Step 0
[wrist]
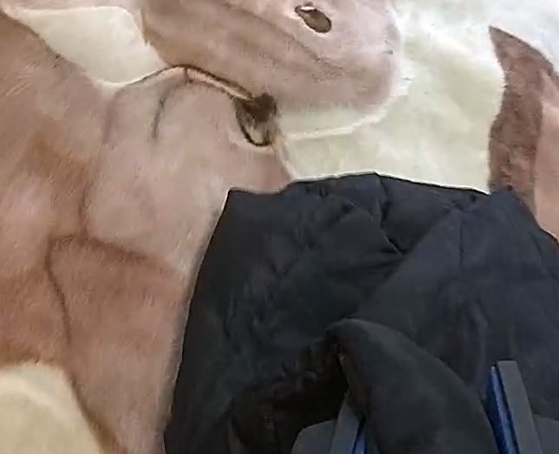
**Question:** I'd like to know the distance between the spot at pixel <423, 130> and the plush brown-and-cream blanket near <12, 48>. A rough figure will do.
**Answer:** 306 millimetres.

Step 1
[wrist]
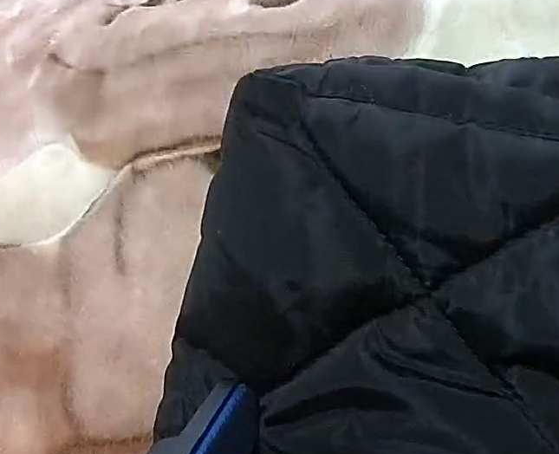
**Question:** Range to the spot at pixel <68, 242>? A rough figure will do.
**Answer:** 243 millimetres.

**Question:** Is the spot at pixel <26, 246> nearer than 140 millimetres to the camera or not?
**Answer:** No.

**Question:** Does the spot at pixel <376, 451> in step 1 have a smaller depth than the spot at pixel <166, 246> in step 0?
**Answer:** Yes.

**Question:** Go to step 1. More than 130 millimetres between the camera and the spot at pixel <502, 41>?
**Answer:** Yes.

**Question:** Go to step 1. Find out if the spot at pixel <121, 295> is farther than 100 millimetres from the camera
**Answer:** Yes.

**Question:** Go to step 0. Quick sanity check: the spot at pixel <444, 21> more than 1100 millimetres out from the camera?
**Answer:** No.

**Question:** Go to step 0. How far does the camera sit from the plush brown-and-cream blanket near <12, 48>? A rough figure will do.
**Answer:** 283 millimetres.

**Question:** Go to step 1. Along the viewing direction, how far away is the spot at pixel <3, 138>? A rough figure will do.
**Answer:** 293 millimetres.

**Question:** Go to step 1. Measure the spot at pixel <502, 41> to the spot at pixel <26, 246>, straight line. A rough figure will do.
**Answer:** 251 millimetres.

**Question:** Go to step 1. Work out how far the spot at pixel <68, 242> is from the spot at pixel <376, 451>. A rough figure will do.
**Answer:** 186 millimetres.

